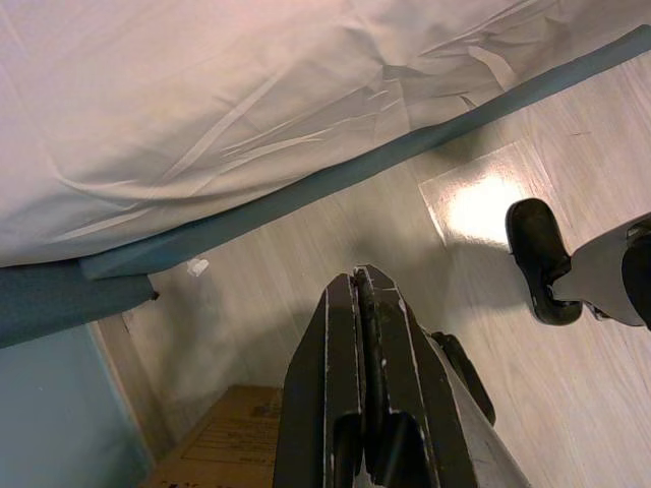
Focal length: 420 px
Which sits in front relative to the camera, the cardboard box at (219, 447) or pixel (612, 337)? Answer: The cardboard box at (219, 447)
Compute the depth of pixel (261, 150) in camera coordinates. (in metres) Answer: Around 0.344 metres
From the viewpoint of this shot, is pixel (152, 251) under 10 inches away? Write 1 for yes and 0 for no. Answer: 0
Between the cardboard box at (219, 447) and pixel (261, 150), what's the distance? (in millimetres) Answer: Around 378 millimetres
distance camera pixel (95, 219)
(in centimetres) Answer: Around 37.4 centimetres
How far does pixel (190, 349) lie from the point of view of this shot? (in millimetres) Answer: Around 738 millimetres
